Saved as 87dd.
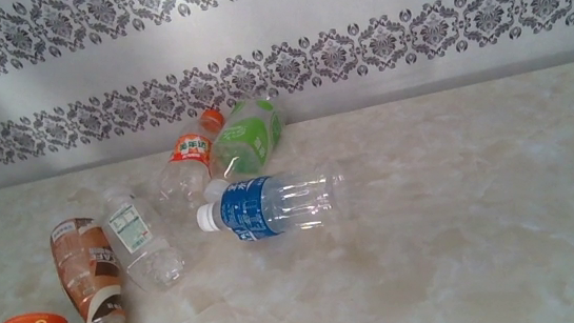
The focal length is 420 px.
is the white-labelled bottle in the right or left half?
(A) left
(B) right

(A) left

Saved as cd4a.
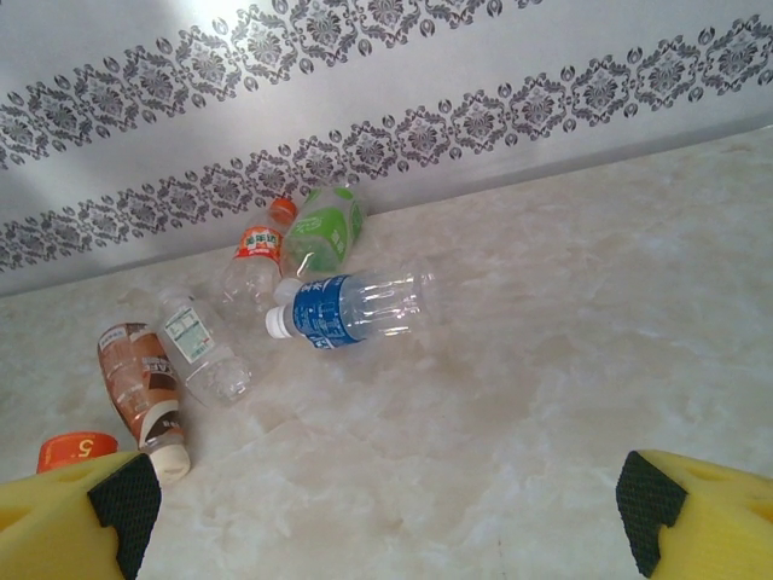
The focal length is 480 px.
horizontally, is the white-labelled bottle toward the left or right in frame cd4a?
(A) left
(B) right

(A) left

